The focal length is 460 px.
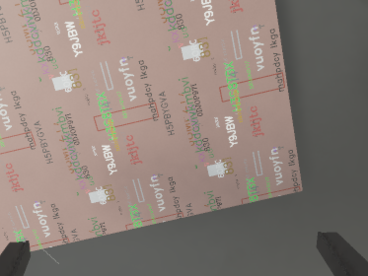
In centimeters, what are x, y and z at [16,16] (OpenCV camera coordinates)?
(-7.3, -5.3, 19.4)

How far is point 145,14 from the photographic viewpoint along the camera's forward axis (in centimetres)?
19.9

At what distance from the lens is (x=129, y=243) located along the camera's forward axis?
10.07 inches

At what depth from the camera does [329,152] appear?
0.25m

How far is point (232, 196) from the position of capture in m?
0.24

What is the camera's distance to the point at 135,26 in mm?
200

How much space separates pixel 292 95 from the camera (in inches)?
9.17

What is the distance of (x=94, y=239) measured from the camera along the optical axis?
0.830 ft

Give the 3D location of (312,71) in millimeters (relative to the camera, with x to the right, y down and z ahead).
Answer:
(63, -33, 229)

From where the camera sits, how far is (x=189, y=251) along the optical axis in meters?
0.26

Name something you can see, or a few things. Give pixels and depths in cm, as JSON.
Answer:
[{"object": "book", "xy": [72, 89], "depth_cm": 20.8}]
